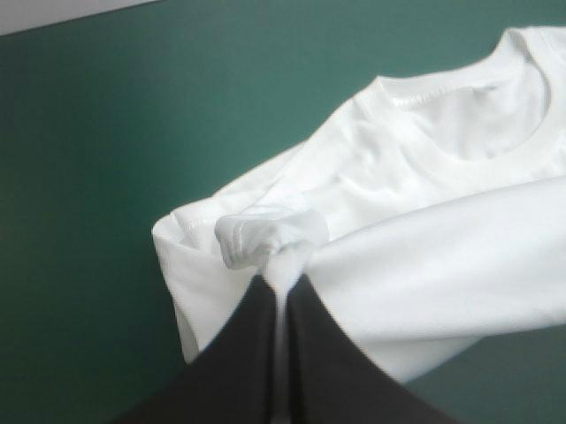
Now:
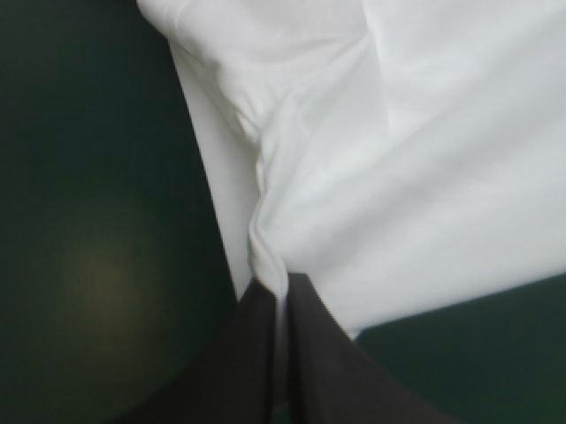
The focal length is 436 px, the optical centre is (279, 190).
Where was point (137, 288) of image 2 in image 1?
out of view
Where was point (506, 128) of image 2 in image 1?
out of view
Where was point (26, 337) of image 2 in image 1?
out of view
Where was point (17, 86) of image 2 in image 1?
out of view
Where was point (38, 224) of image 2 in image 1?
out of view
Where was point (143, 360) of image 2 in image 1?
out of view
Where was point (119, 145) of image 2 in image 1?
out of view
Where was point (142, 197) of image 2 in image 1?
out of view
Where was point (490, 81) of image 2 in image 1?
out of view
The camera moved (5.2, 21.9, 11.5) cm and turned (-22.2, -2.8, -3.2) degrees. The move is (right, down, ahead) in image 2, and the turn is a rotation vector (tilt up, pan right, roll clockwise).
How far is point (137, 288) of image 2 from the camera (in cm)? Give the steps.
Same point in image 1: out of view, so can't triangulate
Depth ≈ 18.4 cm
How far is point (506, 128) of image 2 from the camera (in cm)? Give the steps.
Same point in image 1: out of view, so can't triangulate
Depth ≈ 17.8 cm
